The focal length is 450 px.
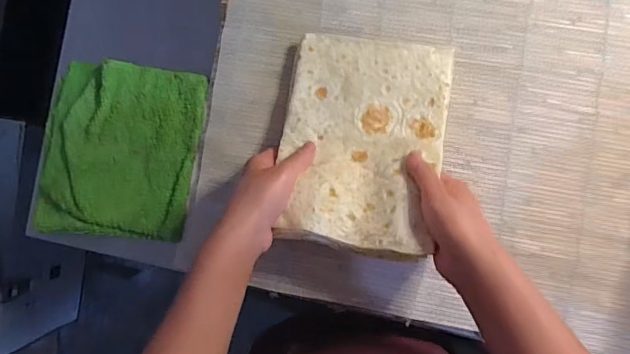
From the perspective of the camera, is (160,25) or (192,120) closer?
(192,120)

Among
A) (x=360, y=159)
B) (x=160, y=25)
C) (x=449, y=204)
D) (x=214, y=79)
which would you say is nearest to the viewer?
(x=449, y=204)

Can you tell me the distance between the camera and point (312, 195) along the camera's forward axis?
44.8 cm

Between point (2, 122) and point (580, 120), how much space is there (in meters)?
0.933

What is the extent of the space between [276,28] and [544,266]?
404mm

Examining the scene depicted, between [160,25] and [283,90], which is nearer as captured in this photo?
[283,90]

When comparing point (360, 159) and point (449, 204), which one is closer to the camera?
point (449, 204)

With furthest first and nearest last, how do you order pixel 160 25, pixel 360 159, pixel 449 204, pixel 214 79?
1. pixel 160 25
2. pixel 214 79
3. pixel 360 159
4. pixel 449 204

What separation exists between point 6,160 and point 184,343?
682 mm

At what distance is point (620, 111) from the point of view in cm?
50.4

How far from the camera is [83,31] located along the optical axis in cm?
58.2

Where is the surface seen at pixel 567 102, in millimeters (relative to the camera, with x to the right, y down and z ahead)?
(277, -83, 507)

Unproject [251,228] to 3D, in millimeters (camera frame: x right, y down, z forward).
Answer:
(-57, 46, 399)

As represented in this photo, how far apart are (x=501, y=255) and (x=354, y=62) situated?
25.0 cm

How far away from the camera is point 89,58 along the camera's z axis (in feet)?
1.937

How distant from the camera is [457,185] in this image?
430 mm

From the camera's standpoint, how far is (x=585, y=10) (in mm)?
503

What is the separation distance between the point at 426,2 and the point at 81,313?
1027 mm

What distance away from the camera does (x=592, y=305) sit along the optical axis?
1.659 ft

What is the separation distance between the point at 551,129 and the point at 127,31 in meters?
0.584

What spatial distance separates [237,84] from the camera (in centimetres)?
52.6

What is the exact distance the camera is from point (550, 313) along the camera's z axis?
0.356 metres

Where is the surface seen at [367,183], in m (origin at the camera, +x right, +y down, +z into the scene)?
(0.053, 0.006, 0.464)
